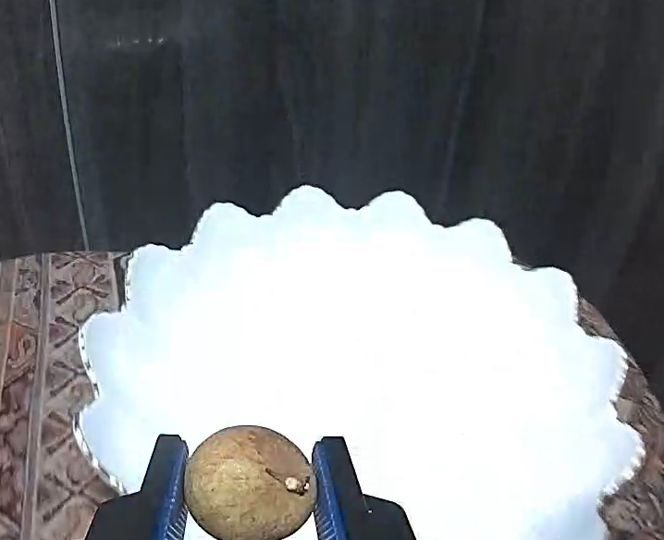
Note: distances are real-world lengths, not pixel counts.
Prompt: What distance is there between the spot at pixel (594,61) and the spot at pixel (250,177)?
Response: approx. 0.365m

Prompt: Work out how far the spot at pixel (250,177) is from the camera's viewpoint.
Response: approx. 0.581m

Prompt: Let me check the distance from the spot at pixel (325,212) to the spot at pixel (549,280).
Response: approx. 0.152m

